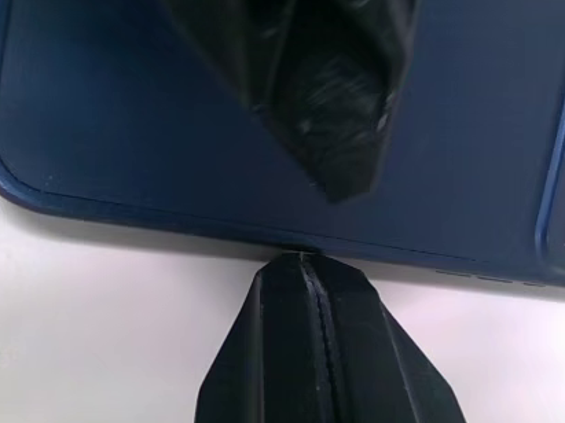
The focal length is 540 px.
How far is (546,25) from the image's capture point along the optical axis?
0.427ft

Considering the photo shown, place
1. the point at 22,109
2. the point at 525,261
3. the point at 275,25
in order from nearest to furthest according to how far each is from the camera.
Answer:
the point at 275,25
the point at 22,109
the point at 525,261

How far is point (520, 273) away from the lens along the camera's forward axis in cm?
13.2

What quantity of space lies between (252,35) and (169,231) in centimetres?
4.3

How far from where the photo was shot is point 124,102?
0.09m

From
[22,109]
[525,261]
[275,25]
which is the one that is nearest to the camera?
[275,25]

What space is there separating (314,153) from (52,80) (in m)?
0.05

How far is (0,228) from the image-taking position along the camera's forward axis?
97mm

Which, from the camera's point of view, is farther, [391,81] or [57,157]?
[57,157]

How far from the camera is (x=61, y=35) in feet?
0.28

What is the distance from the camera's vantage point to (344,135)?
0.07 m

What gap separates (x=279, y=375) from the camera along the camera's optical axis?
0.06 metres

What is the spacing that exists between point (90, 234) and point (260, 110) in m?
0.05

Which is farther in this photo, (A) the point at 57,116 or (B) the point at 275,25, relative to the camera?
(A) the point at 57,116

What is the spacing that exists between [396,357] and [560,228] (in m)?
0.09

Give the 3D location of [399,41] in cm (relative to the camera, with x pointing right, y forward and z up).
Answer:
(1.3, 6.2, 1.9)

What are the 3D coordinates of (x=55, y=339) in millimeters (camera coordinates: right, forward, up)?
(-41, 95, -23)

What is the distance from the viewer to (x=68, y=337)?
0.10 metres

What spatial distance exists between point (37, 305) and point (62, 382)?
15 millimetres

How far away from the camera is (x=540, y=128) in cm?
13.1

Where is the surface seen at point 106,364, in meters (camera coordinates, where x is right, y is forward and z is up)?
(-0.032, 0.097, -0.028)

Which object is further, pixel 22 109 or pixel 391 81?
pixel 22 109

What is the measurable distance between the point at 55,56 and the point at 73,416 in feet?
0.20
